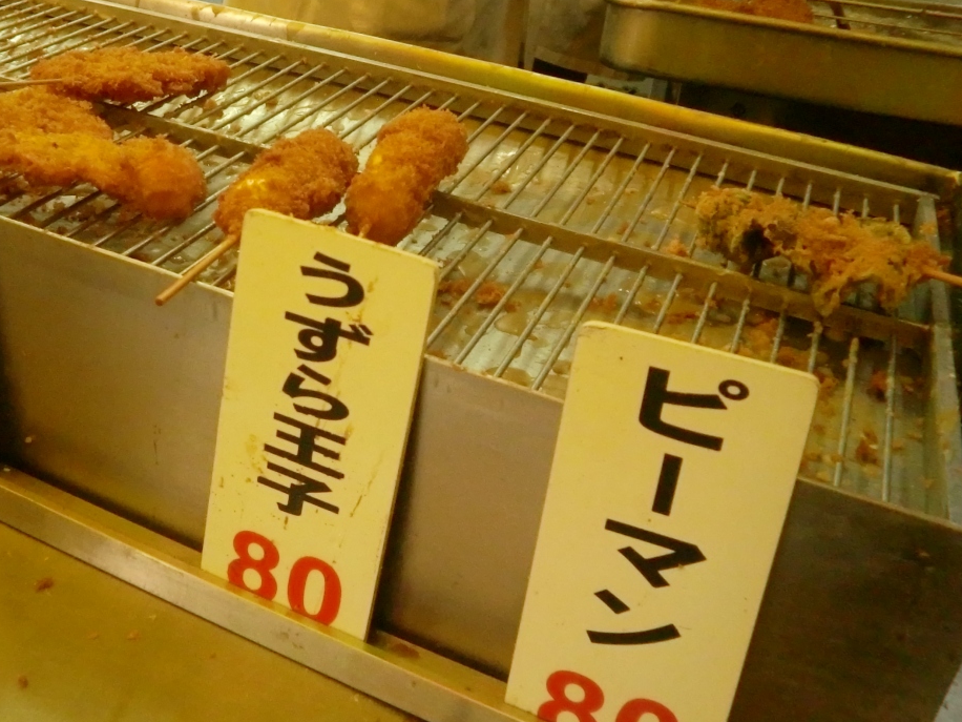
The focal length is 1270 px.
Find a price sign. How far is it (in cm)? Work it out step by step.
Position in the image: (315, 416)
Endpoints: (295, 610), (332, 230)
Apparent size = sqrt((332 - 295)^2 + (610 - 230)^2) = 382 px
True size ≈ 13.3 cm
Distance = focal length * true size / apparent size = 1270 * 13.3 / 382 = 44.2 cm
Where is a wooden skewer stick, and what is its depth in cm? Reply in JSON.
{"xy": [5, 83], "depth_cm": 63.6}
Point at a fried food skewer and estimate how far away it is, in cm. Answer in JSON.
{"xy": [79, 149], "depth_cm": 55.2}
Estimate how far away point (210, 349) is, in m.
0.467
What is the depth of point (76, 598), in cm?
48.7
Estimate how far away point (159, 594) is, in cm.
48.9
